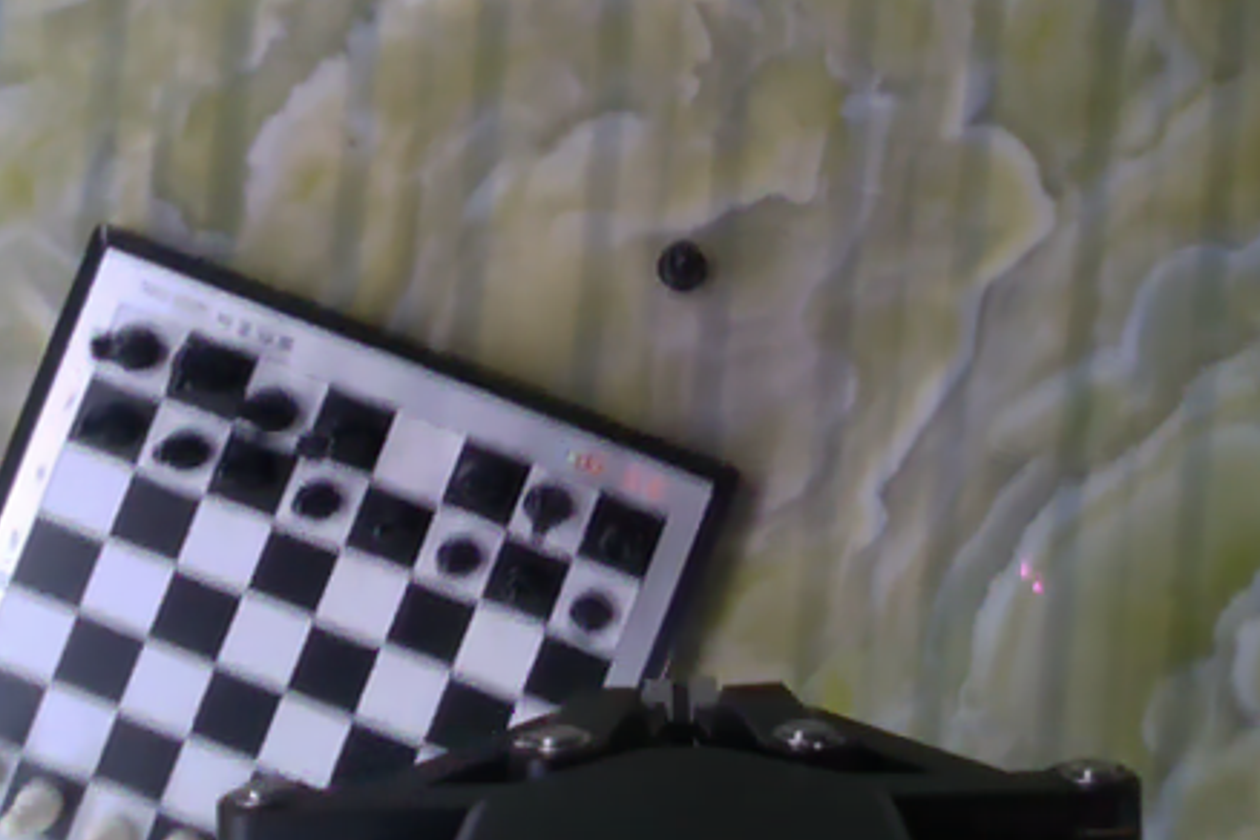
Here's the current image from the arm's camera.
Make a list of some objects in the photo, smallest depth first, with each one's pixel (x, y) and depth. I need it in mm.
1. white chess piece: [35, 806], 376 mm
2. black chess piece: [130, 346], 376 mm
3. black chess piece: [185, 450], 378 mm
4. black chess piece: [116, 424], 379 mm
5. black chess piece: [268, 409], 379 mm
6. black chess piece: [202, 366], 379 mm
7. black chess piece: [317, 501], 379 mm
8. black chess piece: [245, 467], 380 mm
9. black chess piece: [458, 556], 381 mm
10. black chess piece: [516, 588], 381 mm
11. black chess piece: [545, 507], 382 mm
12. black chess piece: [594, 614], 382 mm
13. black chess piece: [683, 266], 395 mm

